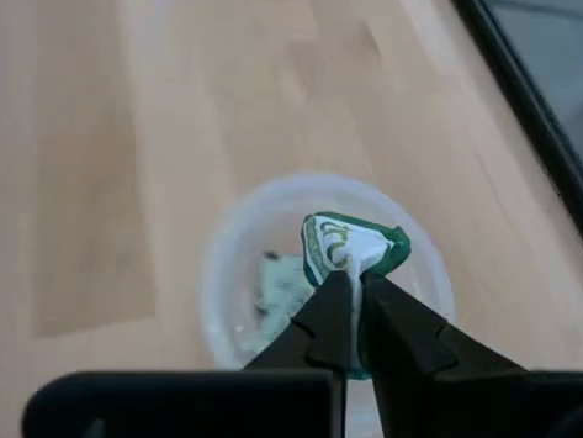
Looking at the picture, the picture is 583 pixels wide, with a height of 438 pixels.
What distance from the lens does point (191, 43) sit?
0.270 meters

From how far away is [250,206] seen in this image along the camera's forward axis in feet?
0.740

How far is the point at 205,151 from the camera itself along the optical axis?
0.234 m

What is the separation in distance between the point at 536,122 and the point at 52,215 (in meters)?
0.345

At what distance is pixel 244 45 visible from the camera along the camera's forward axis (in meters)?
0.284

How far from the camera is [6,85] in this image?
0.716 feet

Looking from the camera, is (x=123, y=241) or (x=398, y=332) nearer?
(x=398, y=332)

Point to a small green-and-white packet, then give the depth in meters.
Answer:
(350, 247), 0.120 meters

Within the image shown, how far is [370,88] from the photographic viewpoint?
301mm

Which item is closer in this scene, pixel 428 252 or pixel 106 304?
pixel 106 304

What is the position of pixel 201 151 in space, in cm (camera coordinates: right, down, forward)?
(-5.1, -3.9, 23.3)

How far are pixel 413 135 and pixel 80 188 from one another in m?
0.218

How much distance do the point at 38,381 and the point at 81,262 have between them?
0.052m

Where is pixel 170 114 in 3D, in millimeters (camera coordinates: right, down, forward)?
(-71, -62, 239)

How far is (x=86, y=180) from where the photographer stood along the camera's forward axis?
0.206 meters

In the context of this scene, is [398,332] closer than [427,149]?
Yes

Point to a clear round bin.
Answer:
[412,270]

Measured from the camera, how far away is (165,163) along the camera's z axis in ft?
0.732

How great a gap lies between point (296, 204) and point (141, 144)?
92mm
